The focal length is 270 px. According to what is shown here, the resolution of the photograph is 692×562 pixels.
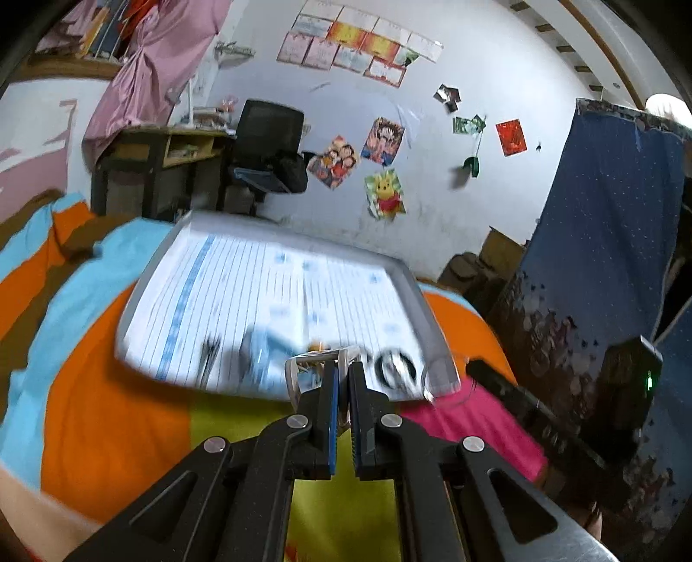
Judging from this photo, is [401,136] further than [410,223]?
No

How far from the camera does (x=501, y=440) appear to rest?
0.294m

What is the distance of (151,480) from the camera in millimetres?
141

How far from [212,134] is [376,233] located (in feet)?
4.820

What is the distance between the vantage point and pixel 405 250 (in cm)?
222.6

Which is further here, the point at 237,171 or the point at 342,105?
the point at 342,105

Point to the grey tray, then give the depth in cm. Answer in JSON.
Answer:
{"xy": [437, 333], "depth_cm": 32.3}

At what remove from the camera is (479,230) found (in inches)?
85.68

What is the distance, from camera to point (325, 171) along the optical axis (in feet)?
5.973

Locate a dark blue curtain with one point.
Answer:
(606, 260)

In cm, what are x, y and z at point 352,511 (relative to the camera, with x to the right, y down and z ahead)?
(1.0, 19.5, 19.1)

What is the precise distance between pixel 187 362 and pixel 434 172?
218.6 cm

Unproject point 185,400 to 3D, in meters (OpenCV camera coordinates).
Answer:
(-0.137, 0.087, 0.193)

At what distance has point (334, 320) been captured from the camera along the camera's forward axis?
310mm

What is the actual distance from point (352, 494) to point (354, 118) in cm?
207.6

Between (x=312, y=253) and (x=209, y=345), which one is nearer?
(x=209, y=345)

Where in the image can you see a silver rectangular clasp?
[318,361]

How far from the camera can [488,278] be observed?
3.943 ft

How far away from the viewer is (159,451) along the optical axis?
0.160 meters

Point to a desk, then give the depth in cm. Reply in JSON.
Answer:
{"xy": [164, 160], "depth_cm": 71.8}

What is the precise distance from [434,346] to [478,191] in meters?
2.225
